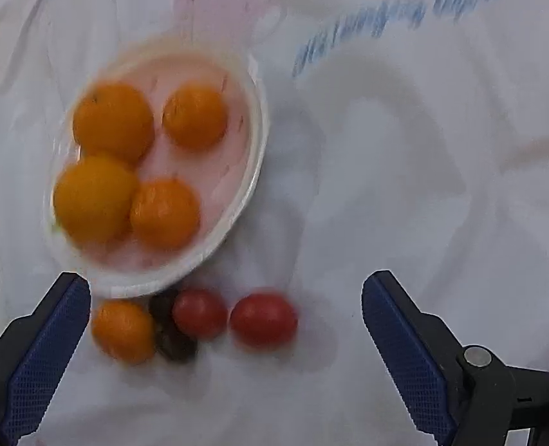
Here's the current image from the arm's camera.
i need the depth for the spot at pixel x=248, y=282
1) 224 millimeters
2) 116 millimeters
1) 224 millimeters
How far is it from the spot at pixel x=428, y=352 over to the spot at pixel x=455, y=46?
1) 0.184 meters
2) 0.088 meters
1) 0.184 meters
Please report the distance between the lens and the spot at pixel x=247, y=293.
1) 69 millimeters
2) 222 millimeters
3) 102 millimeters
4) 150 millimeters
2) 222 millimeters
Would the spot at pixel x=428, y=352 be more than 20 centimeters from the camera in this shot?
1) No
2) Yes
1) No
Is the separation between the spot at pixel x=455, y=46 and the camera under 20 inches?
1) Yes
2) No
1) Yes
